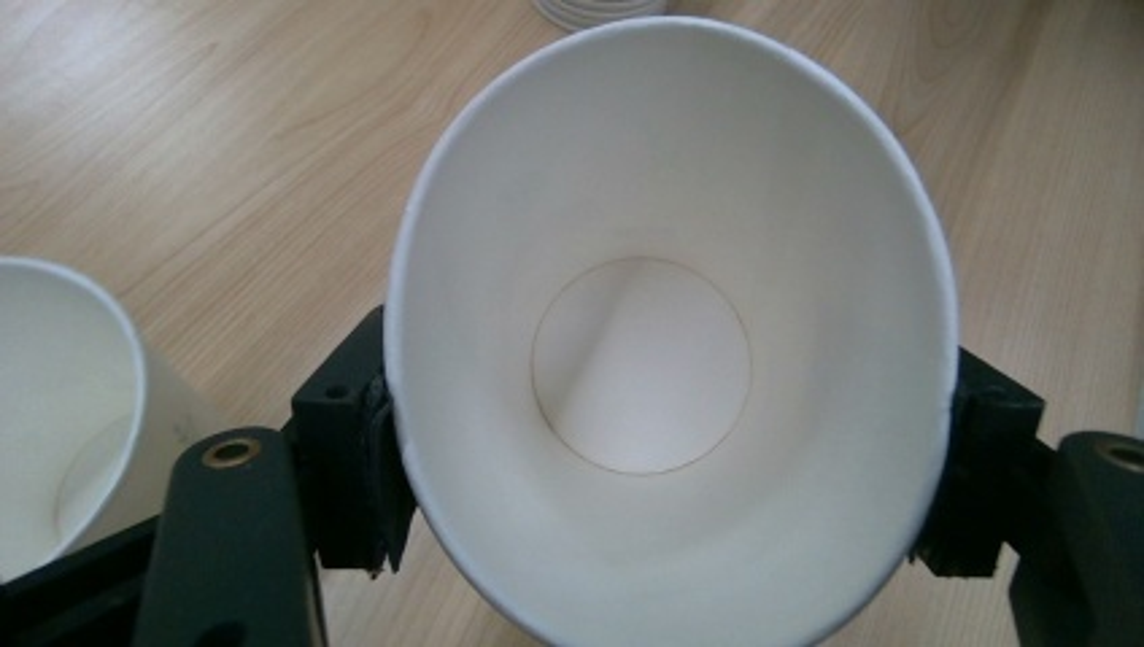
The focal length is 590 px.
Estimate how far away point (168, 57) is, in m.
0.253
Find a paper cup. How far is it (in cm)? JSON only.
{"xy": [673, 311], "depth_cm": 13.1}
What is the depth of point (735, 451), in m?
0.111
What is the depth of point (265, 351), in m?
0.203
